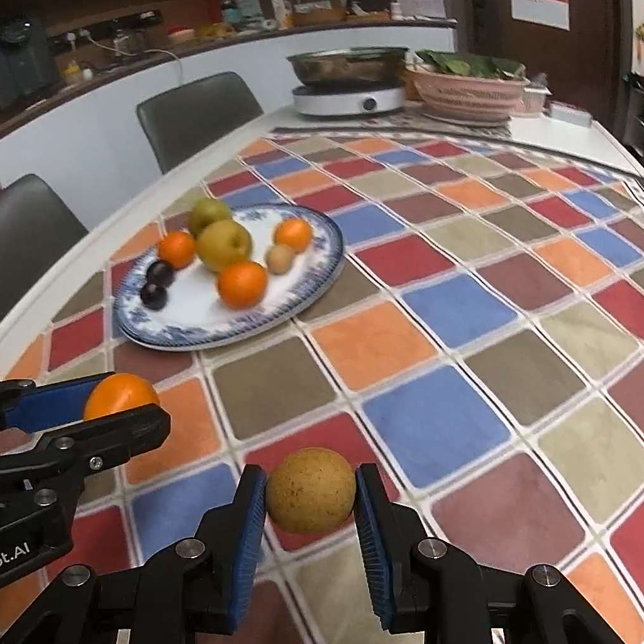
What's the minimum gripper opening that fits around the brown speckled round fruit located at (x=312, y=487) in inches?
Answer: Approximately 1.0 inches.
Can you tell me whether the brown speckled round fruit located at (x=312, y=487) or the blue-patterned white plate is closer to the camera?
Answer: The brown speckled round fruit.
